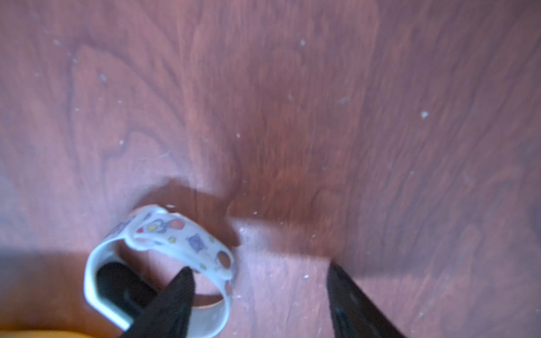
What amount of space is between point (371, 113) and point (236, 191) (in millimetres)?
60

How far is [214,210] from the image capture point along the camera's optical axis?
3.43 inches

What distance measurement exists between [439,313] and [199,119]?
150mm

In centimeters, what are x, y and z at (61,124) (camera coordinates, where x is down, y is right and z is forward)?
(-1.7, -8.5, 7.5)

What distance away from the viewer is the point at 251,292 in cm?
10.4

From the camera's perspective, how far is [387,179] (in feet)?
0.27

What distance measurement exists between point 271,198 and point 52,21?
9.8cm

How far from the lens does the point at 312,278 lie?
0.10 meters

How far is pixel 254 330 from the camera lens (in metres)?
0.12

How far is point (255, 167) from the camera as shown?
3.16 inches

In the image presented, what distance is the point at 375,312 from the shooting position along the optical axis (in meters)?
0.07

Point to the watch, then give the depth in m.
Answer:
[185, 240], 0.077 m

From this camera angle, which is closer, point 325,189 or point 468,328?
point 325,189

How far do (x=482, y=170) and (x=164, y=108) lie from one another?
12.5 centimetres

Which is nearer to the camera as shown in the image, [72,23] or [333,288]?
[72,23]

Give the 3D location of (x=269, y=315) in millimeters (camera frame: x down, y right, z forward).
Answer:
(76, -1, 110)

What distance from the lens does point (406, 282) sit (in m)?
0.10
